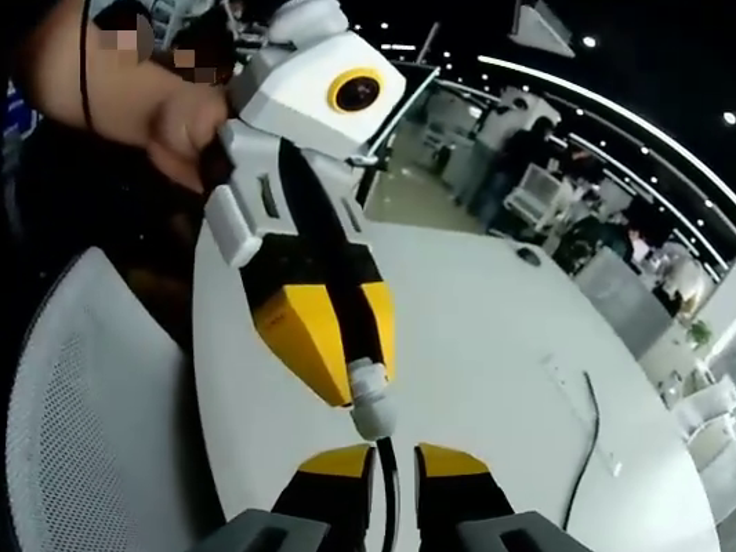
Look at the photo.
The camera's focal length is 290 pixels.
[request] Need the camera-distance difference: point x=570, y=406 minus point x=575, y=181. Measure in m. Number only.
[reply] -2.153
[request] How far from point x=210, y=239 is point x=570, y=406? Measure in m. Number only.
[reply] 0.731
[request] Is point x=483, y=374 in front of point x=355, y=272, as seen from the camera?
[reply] nope
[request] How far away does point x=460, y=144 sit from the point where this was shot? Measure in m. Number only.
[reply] 3.942
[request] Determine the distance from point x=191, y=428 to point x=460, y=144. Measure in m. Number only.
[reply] 4.567
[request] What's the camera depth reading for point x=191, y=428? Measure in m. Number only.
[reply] 0.235
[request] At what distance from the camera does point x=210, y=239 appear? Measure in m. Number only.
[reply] 0.455
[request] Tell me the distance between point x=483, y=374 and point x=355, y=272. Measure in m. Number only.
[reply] 0.376
